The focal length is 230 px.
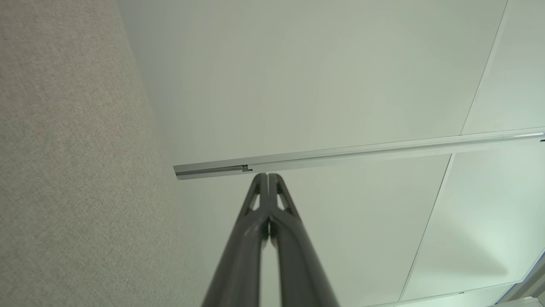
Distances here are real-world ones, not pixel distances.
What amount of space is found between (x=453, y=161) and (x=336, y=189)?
1.200 ft

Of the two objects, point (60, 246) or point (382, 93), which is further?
point (382, 93)

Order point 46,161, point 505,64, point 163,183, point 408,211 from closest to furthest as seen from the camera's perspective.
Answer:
1. point 46,161
2. point 163,183
3. point 505,64
4. point 408,211

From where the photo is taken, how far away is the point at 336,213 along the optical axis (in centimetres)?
75.3

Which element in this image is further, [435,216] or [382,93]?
[435,216]

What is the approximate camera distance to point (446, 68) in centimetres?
53.2

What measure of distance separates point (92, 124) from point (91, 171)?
0.138 feet

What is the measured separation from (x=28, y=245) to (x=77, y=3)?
201 millimetres

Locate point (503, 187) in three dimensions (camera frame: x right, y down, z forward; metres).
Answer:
(0.773, 0.114, 0.736)

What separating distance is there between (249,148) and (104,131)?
0.41 meters

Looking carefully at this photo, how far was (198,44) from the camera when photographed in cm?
48.8

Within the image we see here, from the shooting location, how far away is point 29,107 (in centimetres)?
14.4

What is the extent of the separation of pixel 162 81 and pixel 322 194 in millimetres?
537

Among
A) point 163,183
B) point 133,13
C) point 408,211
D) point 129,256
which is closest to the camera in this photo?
point 129,256

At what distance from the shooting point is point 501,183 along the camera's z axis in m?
0.73

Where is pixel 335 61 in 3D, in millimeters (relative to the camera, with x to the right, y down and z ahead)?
(142, -208, 510)

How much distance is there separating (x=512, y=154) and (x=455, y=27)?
0.47m

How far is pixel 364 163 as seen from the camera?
66.0 cm

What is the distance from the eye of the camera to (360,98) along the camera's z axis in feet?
1.83

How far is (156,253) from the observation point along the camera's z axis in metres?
0.29

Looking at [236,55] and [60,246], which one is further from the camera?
[236,55]

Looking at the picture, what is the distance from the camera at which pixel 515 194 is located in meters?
0.75

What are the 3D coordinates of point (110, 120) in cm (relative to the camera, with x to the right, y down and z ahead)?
(-16.3, -3.3, 22.5)
